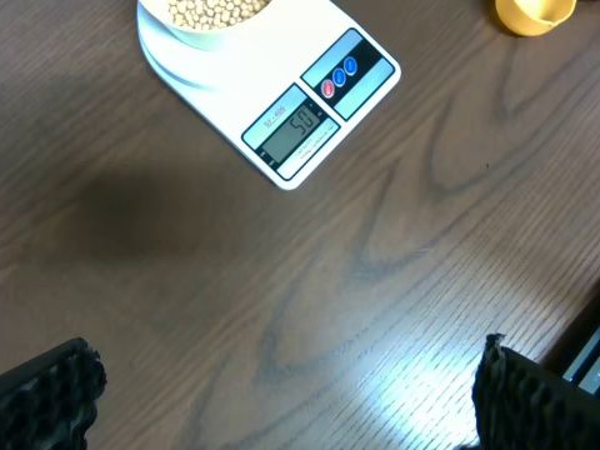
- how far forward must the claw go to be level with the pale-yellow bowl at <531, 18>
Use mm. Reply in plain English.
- The forward offset of the pale-yellow bowl at <531, 18> from the gripper's fingertips along the gripper's pointing direction is 327 millimetres.
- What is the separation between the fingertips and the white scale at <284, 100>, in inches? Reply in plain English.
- The distance separating the white scale at <284, 100> from the fingertips is 11.2 inches.
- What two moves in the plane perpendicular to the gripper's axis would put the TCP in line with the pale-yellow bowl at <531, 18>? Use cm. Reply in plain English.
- To center the pale-yellow bowl at <531, 18> on the tool axis, the gripper moves 21.0 centimetres right and 8.0 centimetres up.
